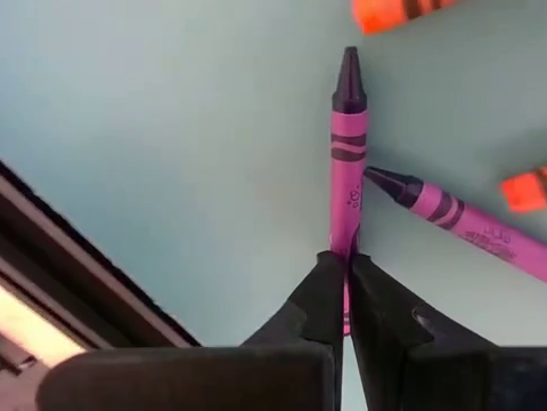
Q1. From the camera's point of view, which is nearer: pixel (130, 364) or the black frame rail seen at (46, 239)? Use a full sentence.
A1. Comparing pixel (130, 364) with the black frame rail seen at (46, 239), the nearer to the camera is pixel (130, 364).

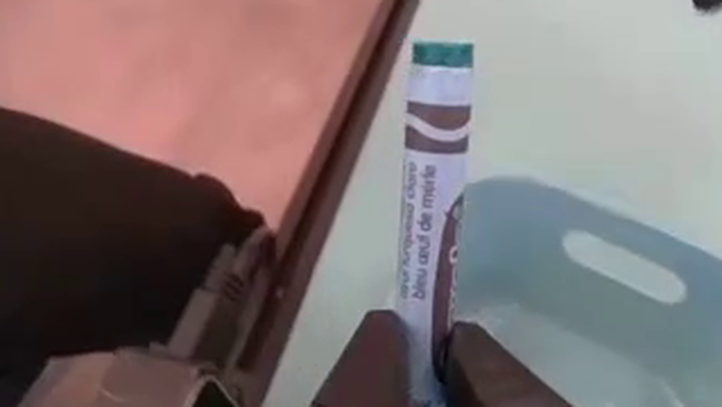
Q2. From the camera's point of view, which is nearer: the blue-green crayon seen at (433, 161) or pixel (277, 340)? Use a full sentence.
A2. Comparing the blue-green crayon seen at (433, 161) with pixel (277, 340), the nearer to the camera is the blue-green crayon seen at (433, 161).

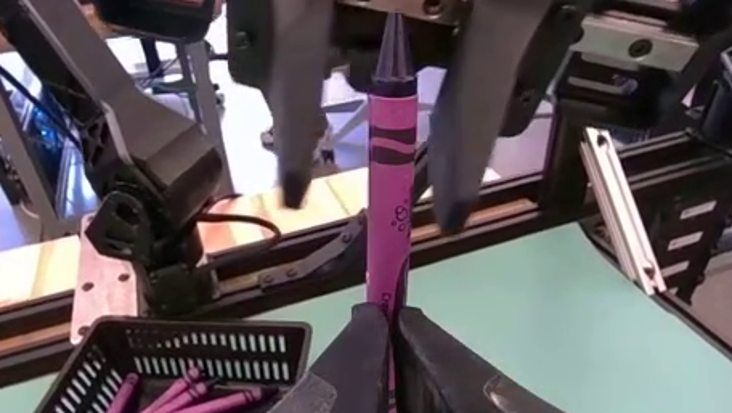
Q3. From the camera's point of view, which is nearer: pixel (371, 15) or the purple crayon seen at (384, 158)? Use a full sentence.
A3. Comparing pixel (371, 15) with the purple crayon seen at (384, 158), the nearer to the camera is the purple crayon seen at (384, 158).

